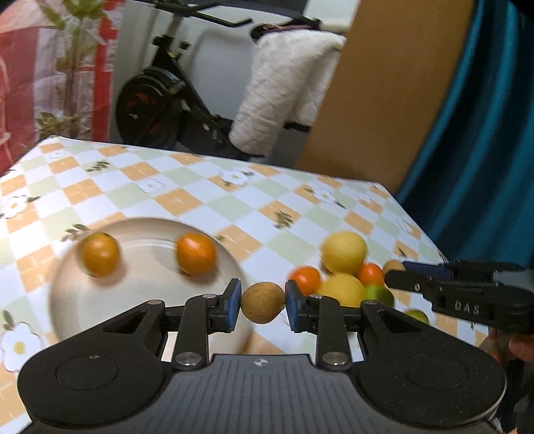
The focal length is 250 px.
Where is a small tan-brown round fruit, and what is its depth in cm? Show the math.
Location: (264, 299)
Opposite edges: (248, 318), (276, 284)
Size in the image = sqrt((276 - 248)**2 + (318 - 284)**2) = 44 px
Physical size ~ 2.5 cm
Depth = focal length * physical size / size in the image = 250 * 2.5 / 44 = 14.2 cm
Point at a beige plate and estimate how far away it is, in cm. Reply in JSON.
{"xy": [82, 300], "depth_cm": 18.6}
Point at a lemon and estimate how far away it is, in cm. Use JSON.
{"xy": [343, 250], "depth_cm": 29.3}
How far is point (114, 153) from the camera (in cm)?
41.4
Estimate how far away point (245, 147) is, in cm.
85.4
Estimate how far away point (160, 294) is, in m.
0.227
